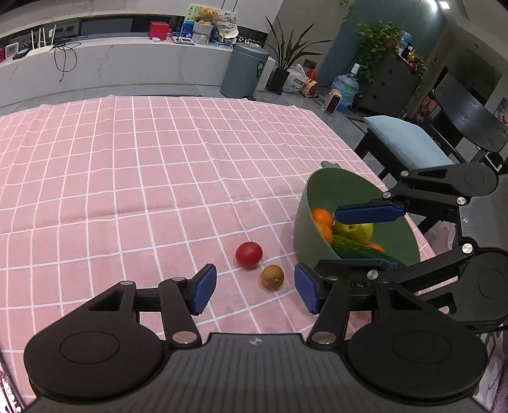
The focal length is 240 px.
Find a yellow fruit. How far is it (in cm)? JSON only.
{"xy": [272, 275], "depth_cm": 24.8}
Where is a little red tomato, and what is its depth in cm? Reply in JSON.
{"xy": [249, 253], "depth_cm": 26.1}
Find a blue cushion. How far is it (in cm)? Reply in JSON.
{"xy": [406, 139], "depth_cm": 62.9}
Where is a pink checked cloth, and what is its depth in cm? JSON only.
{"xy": [145, 191], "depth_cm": 28.8}
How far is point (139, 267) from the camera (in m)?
0.22
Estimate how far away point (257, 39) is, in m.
1.64
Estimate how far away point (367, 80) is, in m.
2.15
